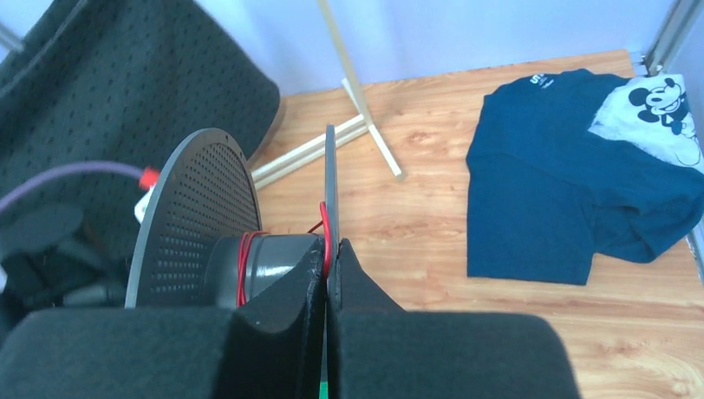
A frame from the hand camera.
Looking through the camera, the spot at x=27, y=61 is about 409 mm away.
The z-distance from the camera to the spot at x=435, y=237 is 596 mm.
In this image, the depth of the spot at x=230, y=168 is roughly 195 mm.
